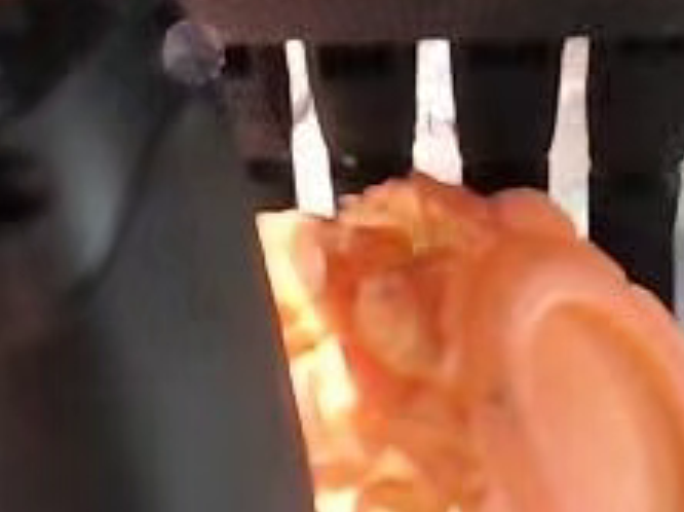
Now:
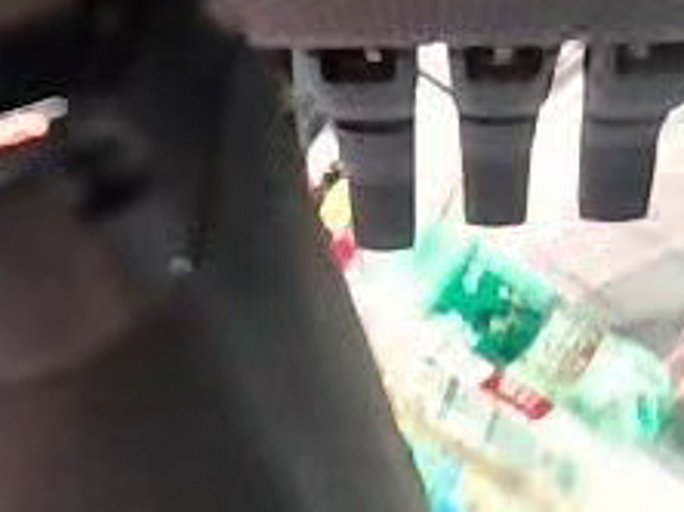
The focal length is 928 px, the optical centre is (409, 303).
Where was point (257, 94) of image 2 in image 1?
on the gripper
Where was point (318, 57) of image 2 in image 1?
on the gripper
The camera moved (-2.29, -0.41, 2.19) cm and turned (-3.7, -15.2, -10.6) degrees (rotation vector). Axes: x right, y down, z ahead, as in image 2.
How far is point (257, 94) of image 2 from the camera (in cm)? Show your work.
Match in image 1: it moves with the camera, so can't triangulate
Estimated depth ≈ 6.7 cm
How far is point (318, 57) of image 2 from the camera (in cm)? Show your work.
Match in image 1: it moves with the camera, so can't triangulate
Estimated depth ≈ 11.0 cm
